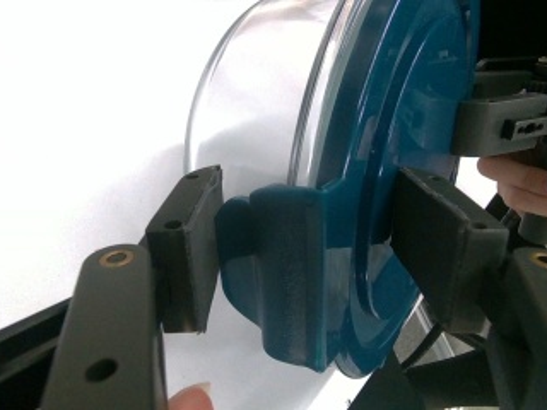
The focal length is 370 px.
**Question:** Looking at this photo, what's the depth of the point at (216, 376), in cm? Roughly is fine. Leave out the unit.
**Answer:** 16

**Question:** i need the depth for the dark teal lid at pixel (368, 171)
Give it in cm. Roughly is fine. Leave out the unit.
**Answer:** 10

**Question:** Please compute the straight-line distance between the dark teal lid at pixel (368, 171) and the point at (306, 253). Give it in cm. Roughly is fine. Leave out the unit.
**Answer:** 3

